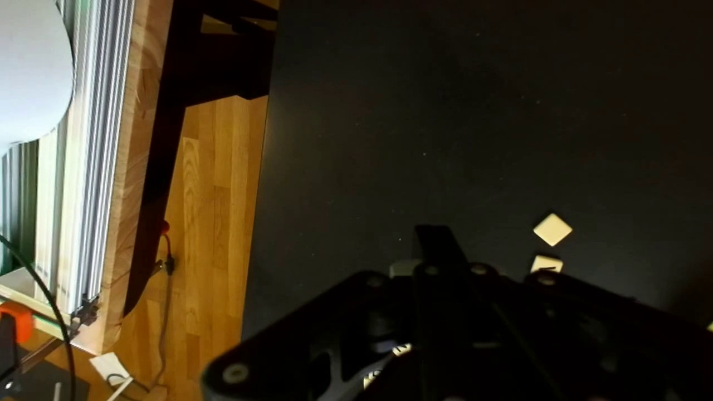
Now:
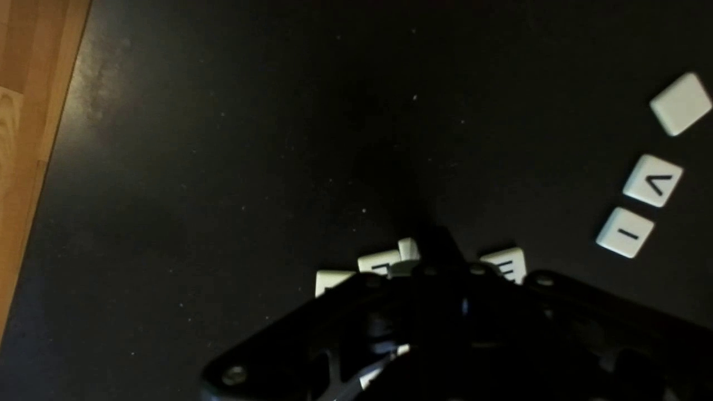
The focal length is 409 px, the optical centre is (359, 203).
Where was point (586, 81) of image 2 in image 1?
[484, 217]
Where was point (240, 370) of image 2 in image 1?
on the gripper
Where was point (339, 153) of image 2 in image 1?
[363, 261]
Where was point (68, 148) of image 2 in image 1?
[250, 269]
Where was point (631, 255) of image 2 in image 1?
hidden
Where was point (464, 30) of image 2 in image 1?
[412, 202]
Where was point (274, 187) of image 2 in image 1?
[336, 277]
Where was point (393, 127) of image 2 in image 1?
[387, 248]
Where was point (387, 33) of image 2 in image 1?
[375, 209]
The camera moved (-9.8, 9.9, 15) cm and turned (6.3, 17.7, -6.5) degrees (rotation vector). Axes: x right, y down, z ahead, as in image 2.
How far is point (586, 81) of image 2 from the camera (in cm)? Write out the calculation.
In image 1: (484, 217)
Lens distortion: small
Corrected for the turn = (484, 217) rotated by (-6.3, -17.7, 6.5) degrees = (350, 268)
Shift in x = 350 − 586 = -236 px
Pixels from centre = 350 − 359 = -9 px
Depth = (focal length × move right − pixels from centre × move ahead) ÷ shift = (409 × (-9.8) − (-9) × 15) ÷ (-236) = (-4008.2 − (-135)) ÷ (-236) = -3873.2 ÷ (-236) = 16.4 cm
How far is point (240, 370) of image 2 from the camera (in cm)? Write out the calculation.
In image 1: it moves with the camera, so can't triangulate
Depth by eye ≈ 8.6 cm
